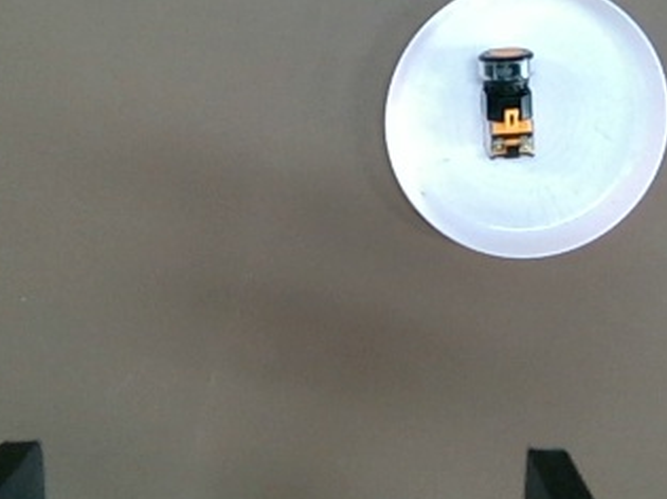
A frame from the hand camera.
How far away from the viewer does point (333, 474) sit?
Its depth is about 63.3 cm.
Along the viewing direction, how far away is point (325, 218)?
Roughly 57.5 cm from the viewpoint.
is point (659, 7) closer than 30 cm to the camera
no
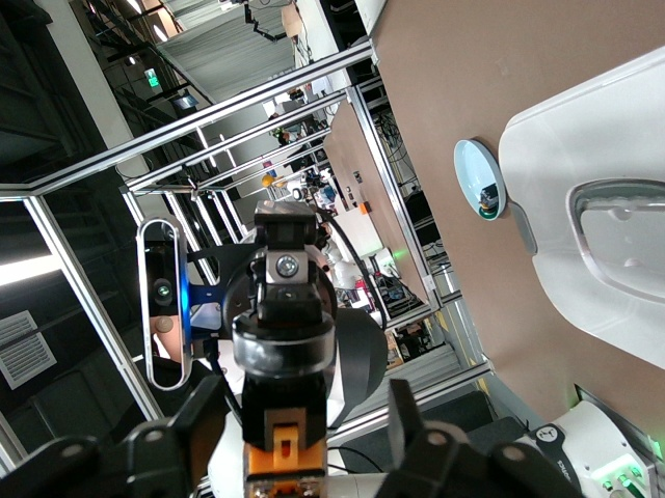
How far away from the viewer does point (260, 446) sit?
Its depth is about 14.1 cm.
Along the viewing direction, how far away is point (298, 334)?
Roughly 14.1 cm from the viewpoint.
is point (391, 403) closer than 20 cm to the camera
yes
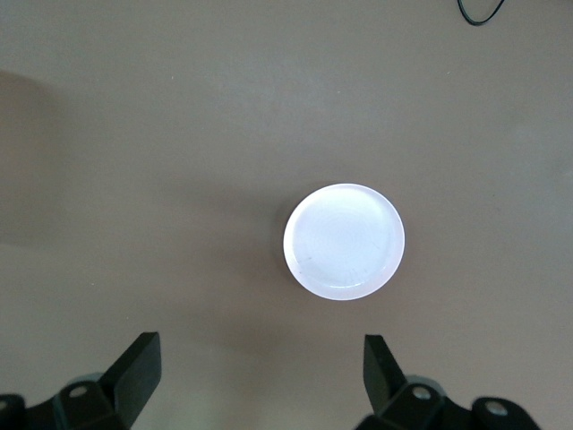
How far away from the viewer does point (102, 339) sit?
Its depth is about 58.5 cm.
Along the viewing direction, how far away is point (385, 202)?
Roughly 51.8 cm from the viewpoint.
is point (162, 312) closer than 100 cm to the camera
yes
